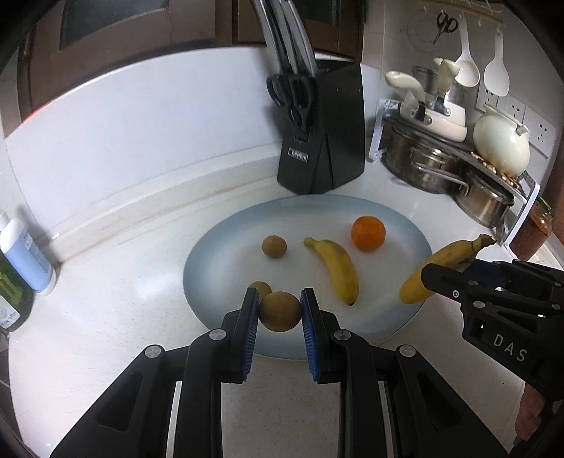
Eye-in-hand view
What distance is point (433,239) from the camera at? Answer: The distance from the camera to point (433,239) comes out to 11.6in.
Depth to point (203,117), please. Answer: Point (203,117) sits 10.9in from the camera.
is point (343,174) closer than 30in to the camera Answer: Yes.
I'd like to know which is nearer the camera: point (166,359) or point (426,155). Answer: Of point (166,359) and point (426,155), the lower depth value goes to point (166,359).
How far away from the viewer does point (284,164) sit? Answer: The distance from the camera to point (284,164) comes out to 14.0in.
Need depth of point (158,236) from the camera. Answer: Relative to the camera, point (158,236) sits at a depth of 11.3in.
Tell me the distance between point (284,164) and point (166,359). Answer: The straight-line distance between point (284,164) and point (166,359) is 13.5in.
